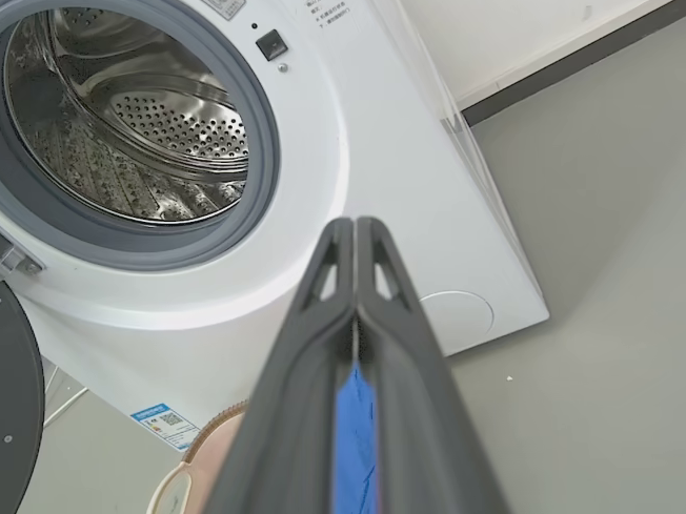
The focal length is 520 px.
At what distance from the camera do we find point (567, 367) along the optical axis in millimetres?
639

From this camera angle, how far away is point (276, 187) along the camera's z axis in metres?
0.559

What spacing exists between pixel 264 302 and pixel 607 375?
0.407m

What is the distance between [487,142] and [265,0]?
28.65 inches

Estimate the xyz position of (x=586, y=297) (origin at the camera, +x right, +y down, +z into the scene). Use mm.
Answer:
(316, 53, 685)

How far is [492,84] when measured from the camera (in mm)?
1062

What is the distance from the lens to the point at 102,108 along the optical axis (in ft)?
2.873

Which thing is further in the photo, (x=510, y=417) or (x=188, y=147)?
(x=188, y=147)

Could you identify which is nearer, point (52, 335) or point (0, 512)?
point (0, 512)

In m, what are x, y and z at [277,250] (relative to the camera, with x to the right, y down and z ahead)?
(-0.078, -0.008, 0.609)

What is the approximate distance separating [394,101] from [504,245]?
0.215 metres

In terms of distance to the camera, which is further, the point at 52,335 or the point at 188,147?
the point at 188,147

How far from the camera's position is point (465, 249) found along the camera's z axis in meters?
0.584

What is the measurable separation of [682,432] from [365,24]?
0.497 meters

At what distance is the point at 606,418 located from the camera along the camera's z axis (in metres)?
0.574

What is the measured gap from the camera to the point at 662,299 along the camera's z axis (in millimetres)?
625

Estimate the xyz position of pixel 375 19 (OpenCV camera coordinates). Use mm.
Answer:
(26, -200, 421)

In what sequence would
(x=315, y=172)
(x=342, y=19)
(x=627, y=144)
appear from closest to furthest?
(x=342, y=19)
(x=315, y=172)
(x=627, y=144)

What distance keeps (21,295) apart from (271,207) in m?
0.346

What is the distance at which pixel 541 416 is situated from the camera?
617 mm

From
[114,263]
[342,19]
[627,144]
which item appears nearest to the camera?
[342,19]

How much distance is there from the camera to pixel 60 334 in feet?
2.272

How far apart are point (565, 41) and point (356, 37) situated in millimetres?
753
